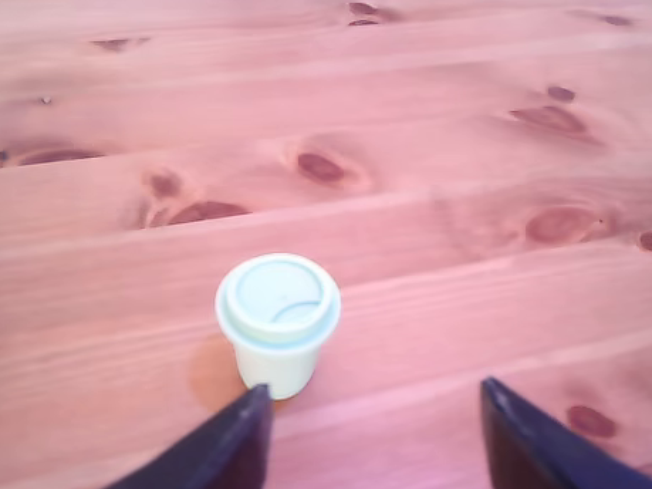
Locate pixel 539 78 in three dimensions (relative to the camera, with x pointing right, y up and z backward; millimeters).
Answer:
(119, 93, -359)

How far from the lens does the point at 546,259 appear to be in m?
0.27

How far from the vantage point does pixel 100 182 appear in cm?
27.1

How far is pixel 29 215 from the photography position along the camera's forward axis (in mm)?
256

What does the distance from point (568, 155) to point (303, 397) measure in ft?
0.62

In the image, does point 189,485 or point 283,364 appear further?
point 283,364

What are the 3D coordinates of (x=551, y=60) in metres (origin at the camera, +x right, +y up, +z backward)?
(0.132, 0.107, -0.373)

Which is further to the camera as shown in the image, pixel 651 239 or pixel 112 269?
pixel 651 239

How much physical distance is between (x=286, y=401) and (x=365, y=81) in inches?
7.59

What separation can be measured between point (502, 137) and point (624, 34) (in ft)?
0.49

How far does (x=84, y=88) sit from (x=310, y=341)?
201 millimetres

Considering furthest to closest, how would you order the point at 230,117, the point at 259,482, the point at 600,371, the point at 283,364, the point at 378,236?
the point at 230,117, the point at 378,236, the point at 600,371, the point at 283,364, the point at 259,482

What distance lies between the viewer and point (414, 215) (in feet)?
0.90

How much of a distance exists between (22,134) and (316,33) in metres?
0.17

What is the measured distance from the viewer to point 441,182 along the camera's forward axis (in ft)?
0.96

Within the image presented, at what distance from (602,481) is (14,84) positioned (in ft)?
1.02

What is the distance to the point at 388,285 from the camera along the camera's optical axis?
248 millimetres

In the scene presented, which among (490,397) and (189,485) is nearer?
(189,485)

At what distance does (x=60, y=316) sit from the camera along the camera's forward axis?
0.23 meters

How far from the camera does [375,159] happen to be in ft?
0.98

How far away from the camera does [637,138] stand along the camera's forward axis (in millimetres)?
328

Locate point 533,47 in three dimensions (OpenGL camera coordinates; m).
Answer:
(0.123, 0.117, -0.381)

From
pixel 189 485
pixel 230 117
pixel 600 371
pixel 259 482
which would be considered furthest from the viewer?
pixel 230 117
